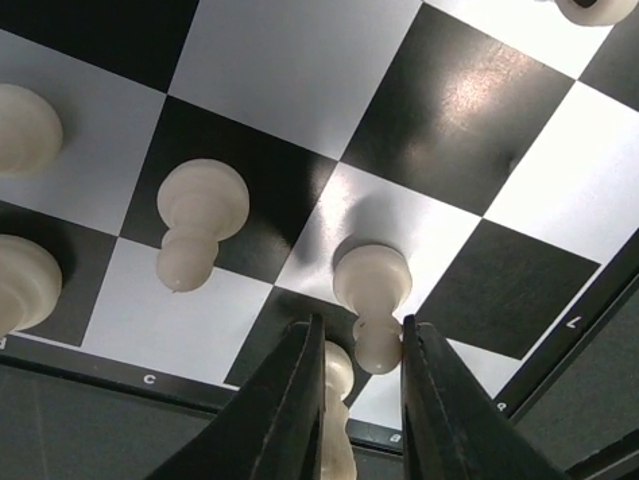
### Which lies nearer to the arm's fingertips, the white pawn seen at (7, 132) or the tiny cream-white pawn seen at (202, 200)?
the tiny cream-white pawn

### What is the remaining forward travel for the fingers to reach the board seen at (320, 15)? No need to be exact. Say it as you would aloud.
thirteen millimetres

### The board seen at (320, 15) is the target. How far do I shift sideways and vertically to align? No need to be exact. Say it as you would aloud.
seven millimetres left and fifty-seven millimetres up

